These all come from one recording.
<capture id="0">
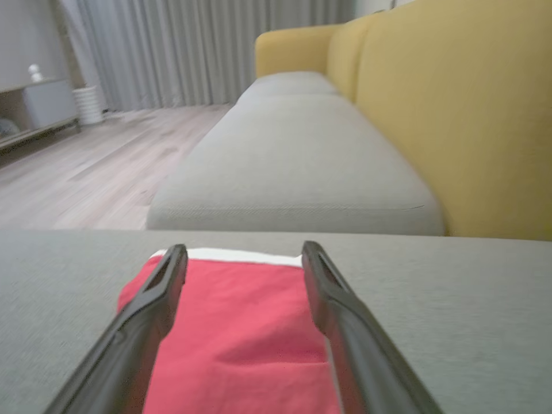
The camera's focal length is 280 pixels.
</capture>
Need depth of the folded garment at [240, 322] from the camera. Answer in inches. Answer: 7.1 inches
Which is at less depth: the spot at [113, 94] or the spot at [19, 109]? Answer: The spot at [19, 109]
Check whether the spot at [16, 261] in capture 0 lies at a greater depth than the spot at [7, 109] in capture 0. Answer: No
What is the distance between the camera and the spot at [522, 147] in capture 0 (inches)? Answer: 16.3 inches
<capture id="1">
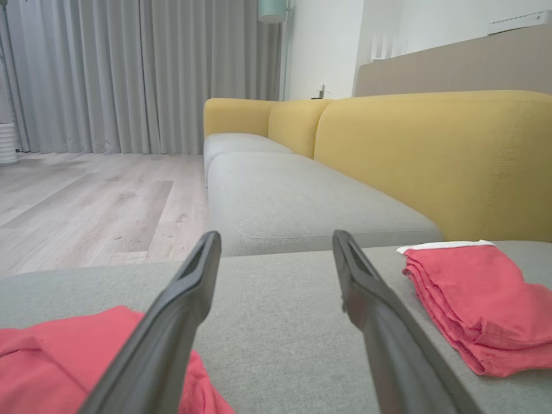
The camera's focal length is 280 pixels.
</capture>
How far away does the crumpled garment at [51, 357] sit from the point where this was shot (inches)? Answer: 6.6 inches
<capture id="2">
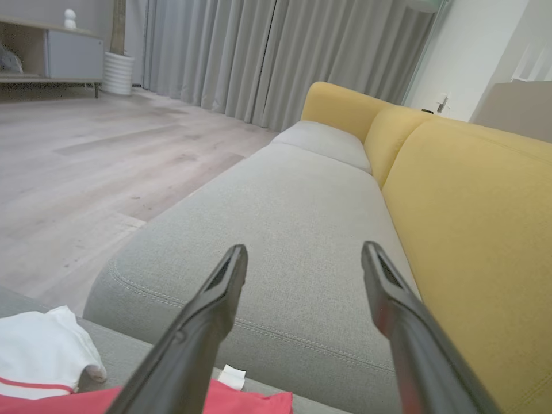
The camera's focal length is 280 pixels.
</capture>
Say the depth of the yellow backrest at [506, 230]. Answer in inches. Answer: 16.3 inches
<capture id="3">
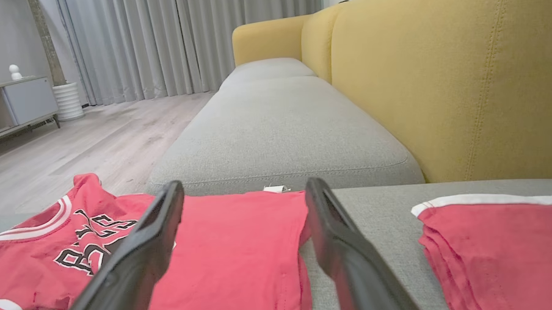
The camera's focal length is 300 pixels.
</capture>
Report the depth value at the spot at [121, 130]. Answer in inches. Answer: 89.6 inches
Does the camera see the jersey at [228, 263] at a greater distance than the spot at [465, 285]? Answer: Yes
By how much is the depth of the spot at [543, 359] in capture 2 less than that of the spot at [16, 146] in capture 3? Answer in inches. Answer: 72.9 inches
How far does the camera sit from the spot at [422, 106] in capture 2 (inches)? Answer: 86.3 inches
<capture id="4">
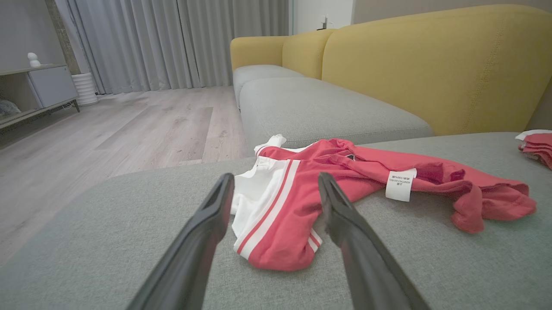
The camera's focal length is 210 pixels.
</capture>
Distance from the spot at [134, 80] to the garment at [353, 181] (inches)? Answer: 145.8 inches
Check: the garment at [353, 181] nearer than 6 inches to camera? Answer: No
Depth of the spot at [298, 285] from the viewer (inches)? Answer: 6.9 inches
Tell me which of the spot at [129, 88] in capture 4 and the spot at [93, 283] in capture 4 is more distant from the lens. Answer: The spot at [129, 88] in capture 4
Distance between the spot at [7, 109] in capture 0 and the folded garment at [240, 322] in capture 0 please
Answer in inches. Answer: 113.6 inches
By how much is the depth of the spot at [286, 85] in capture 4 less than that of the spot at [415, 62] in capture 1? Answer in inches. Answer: 7.2 inches
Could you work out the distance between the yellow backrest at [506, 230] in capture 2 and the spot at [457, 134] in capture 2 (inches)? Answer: 19.1 inches
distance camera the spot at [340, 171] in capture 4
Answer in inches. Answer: 11.2 inches
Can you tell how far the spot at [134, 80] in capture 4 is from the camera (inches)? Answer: 118.0 inches
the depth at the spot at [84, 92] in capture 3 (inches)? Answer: 136.5 inches
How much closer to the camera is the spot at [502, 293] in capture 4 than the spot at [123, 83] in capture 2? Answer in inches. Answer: 104.1 inches
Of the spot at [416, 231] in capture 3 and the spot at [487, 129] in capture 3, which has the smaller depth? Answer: The spot at [416, 231] in capture 3
